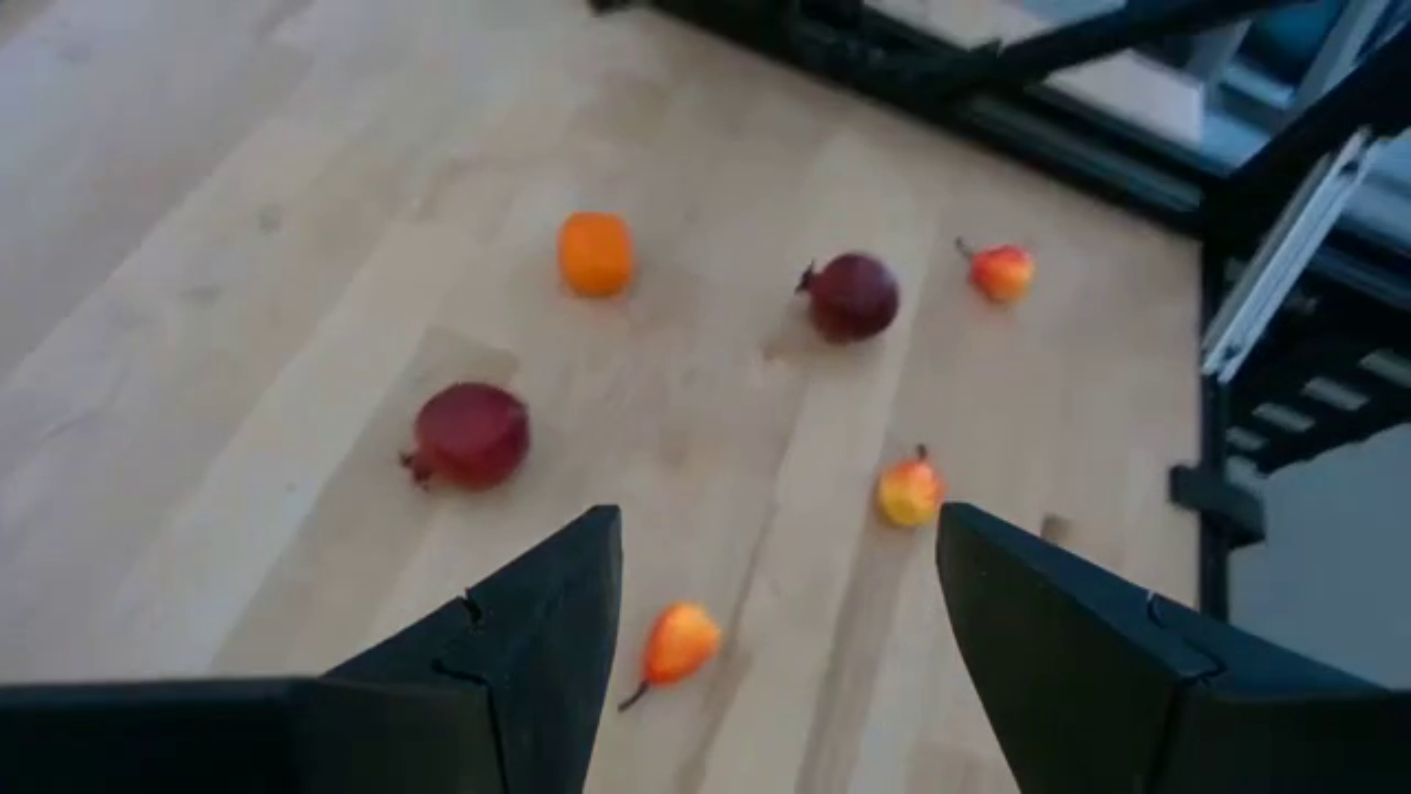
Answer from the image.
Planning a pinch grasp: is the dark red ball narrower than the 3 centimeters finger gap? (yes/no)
no
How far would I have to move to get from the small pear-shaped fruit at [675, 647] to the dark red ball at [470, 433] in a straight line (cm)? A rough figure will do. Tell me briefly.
Roughly 12 centimeters.
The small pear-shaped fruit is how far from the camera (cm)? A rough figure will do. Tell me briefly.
Roughly 29 centimeters.
